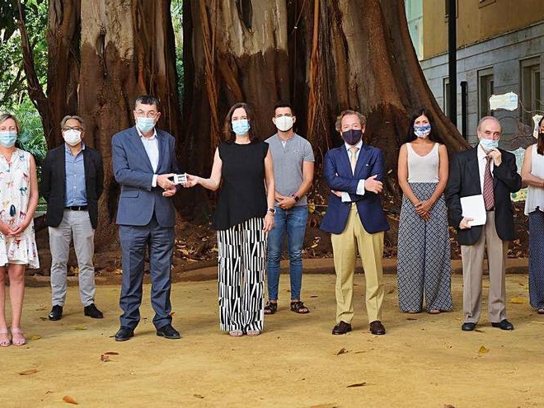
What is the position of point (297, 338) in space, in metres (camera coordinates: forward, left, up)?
(8.79, -0.20, -1.04)

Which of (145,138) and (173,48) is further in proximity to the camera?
(173,48)

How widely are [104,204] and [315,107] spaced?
9.58 ft

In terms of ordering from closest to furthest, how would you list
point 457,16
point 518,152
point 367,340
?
point 367,340, point 518,152, point 457,16

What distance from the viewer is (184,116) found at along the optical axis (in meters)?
16.4

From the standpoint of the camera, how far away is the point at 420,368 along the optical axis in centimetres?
747

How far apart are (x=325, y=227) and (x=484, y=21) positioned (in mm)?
21232

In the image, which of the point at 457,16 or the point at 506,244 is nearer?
the point at 506,244

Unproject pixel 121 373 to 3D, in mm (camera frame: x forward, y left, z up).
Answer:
(7422, 991, -1119)

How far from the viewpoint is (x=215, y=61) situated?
1473cm

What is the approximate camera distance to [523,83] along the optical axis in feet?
86.7

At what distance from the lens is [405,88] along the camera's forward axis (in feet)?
51.6

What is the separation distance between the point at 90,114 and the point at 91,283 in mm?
4292

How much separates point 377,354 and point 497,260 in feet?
5.34

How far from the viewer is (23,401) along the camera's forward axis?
6.62 m

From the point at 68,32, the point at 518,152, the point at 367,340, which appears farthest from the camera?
the point at 68,32

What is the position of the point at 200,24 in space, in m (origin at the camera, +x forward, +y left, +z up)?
(15.81, 1.00, 2.52)

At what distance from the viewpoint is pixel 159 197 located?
882 cm

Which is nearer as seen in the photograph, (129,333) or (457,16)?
(129,333)

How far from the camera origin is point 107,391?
6859 mm

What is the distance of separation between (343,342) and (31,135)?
33261 mm

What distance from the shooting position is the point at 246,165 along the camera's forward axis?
8966mm

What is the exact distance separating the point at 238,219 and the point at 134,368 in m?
1.74
